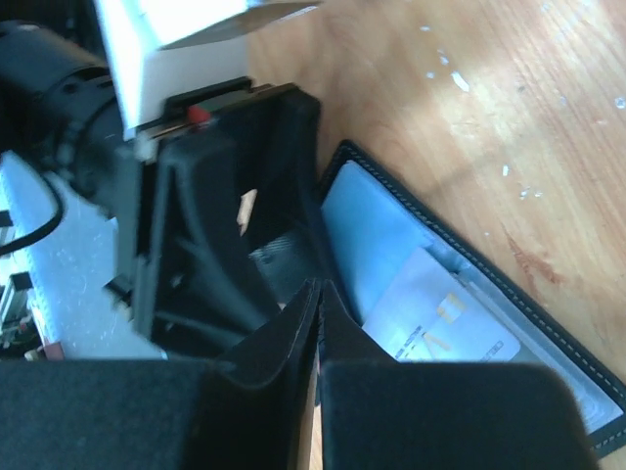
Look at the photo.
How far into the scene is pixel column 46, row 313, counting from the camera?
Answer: 65 cm.
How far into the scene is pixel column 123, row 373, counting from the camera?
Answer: 3 cm.
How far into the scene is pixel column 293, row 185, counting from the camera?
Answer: 19 cm.
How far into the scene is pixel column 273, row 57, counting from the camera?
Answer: 23 cm.
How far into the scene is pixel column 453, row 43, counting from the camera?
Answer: 16 cm.
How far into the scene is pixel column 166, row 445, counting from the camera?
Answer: 3 cm.
